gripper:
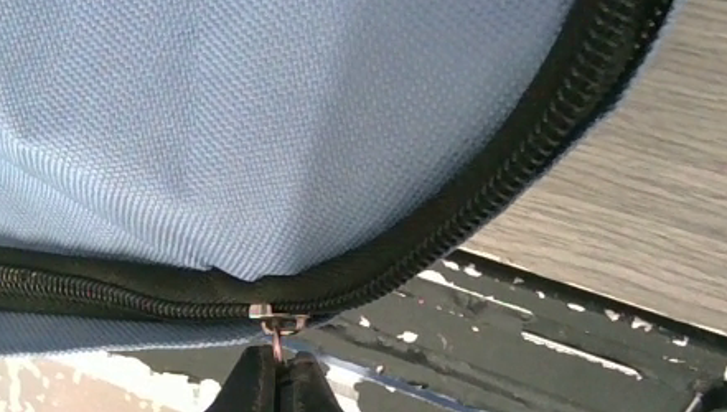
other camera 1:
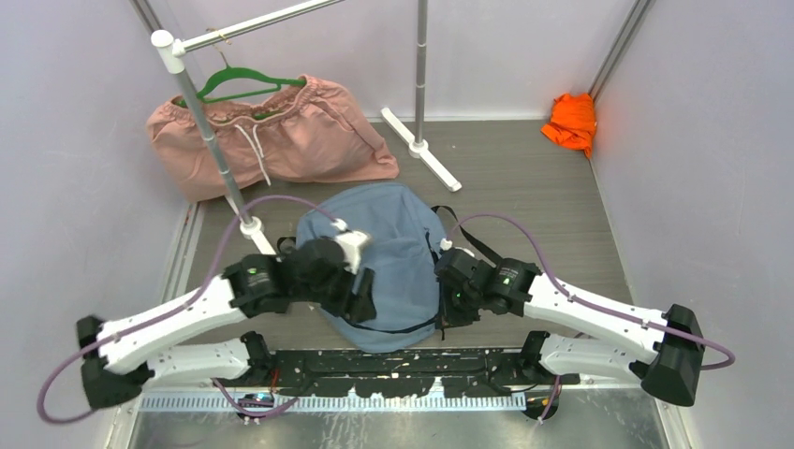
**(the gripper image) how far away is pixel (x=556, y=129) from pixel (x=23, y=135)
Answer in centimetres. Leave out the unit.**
9

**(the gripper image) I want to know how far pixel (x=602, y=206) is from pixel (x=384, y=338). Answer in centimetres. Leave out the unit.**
9

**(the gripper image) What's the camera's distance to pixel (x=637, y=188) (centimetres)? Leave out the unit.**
20

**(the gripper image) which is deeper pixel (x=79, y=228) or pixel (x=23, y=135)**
pixel (x=79, y=228)

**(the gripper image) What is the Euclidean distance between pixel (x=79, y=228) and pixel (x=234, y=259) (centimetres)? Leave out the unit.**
4

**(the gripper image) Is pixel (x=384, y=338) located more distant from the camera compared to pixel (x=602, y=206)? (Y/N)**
Y

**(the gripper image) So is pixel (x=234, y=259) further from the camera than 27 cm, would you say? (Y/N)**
N

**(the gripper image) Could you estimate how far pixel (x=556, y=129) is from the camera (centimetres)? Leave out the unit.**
11

